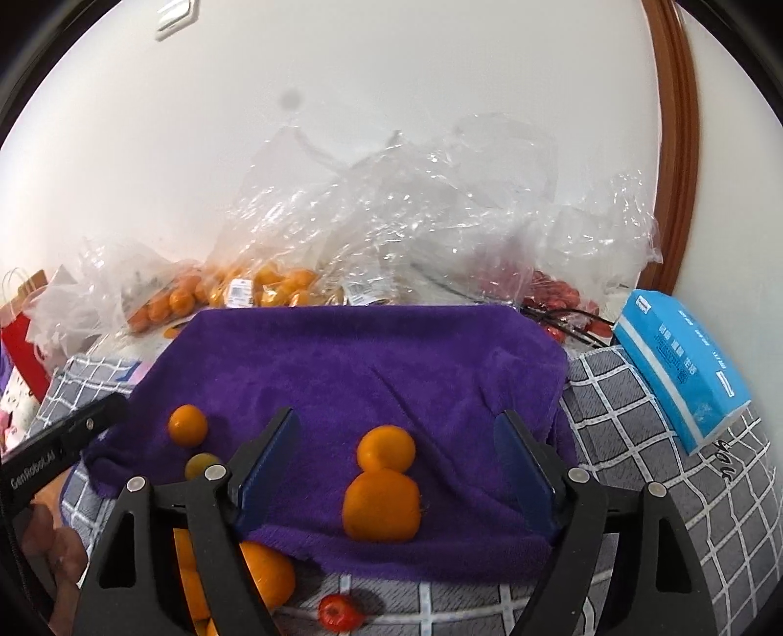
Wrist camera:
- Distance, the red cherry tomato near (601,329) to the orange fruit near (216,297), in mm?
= 476
